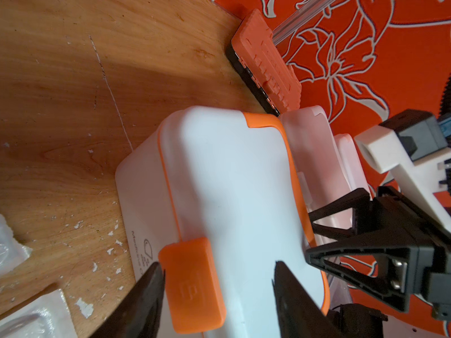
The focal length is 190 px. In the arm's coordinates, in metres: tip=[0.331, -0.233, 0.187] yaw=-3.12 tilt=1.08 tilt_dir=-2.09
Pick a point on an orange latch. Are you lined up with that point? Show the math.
Orange latch: at (192, 281)
Going straight down, the gripper lands at: (203, 268)
Error right in the image ≈ -0.003 m
Error up in the image ≈ -0.006 m
Image right, in the arm's axes = (cos(yaw), sin(yaw)) = (cos(-3.12), sin(-3.12)) = (-1.000, -0.022)
Image up, in the arm's axes = (-sin(yaw), cos(yaw)) = (0.022, -1.000)
Move = error right × image right + error up × image up = -0.003 × (-1.000, -0.022) + (-0.006) × (0.022, -1.000) = (0.003, 0.006) m
Target = tip + move = (0.331, -0.233) + (0.003, 0.006) = (0.334, -0.227) m
Distance to move = √(0.003² + 0.006²) = 0.007 m
Lined up (within 0.02 m)? 0.007 < 0.02, so yes
